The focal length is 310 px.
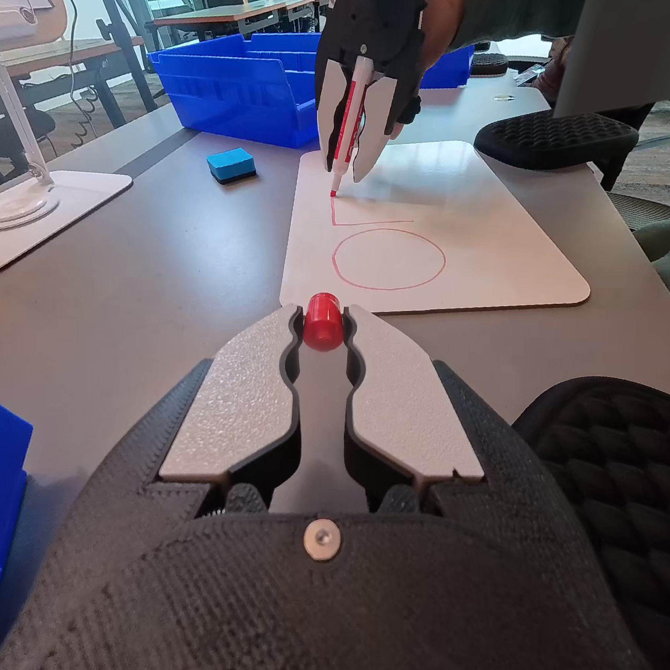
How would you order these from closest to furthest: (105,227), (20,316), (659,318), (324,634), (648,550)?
(324,634) < (648,550) < (659,318) < (20,316) < (105,227)

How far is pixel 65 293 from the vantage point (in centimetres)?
25.7

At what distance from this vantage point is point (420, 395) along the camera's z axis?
84 millimetres

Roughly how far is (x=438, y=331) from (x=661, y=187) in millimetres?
2446

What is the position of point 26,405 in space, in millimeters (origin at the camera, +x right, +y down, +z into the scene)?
(-195, 44, 188)

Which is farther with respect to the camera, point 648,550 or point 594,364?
point 594,364

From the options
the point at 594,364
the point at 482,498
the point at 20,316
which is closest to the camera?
the point at 482,498

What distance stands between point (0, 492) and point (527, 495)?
19.7 cm

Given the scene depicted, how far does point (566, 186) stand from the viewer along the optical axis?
334mm

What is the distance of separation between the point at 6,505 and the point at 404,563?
7.05 inches

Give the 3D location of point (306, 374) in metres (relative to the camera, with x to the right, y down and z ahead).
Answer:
(-0.019, 0.025, 0.196)

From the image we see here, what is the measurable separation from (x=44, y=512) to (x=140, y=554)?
0.16 m

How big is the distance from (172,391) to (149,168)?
48.8 cm

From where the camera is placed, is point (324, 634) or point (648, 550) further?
point (648, 550)

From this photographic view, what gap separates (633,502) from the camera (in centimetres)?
13.0

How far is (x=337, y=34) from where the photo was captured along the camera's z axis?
0.854 feet

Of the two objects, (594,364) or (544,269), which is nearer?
(594,364)

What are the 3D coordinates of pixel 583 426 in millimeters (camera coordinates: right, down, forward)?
(117, 43, 150)

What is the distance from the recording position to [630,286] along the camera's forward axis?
0.765 feet

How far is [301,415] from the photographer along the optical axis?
17.7 centimetres

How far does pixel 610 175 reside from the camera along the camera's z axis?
0.82 m

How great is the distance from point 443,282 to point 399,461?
0.20 metres

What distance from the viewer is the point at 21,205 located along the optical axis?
344 millimetres
